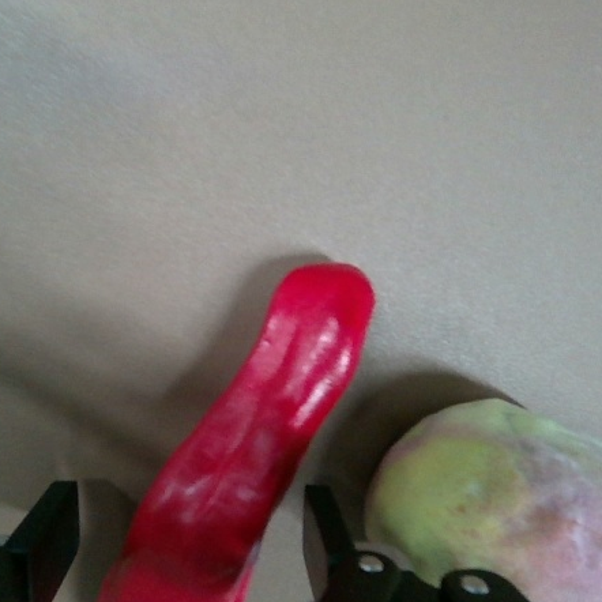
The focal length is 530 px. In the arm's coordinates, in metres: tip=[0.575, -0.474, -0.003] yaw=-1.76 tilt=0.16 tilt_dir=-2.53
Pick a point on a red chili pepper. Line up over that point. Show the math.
Red chili pepper: at (175, 587)
Going straight down, the gripper lands at: (190, 526)
Gap right in the picture ≈ -0.005 m
Gap up in the picture ≈ 0.007 m (measured in the arm's xy plane; from this camera angle, the point appears below the landing spot)
Picture right, in the arm's axes = (cos(yaw), sin(yaw)) = (cos(-1.76), sin(-1.76)) = (-0.188, -0.982)
Picture up, in the arm's axes = (-sin(yaw), cos(yaw)) = (0.982, -0.188)
Move = gap right × picture right + gap up × picture up = -0.005 × (-0.188, -0.982) + 0.007 × (0.982, -0.188) = (0.008, 0.004) m
Target = tip + move = (0.575, -0.474) + (0.008, 0.004) = (0.583, -0.470) m
Distance to move = √(0.008² + 0.004²) = 0.009 m
Lined up to begin with (within 0.02 m)? 0.009 < 0.02, so yes
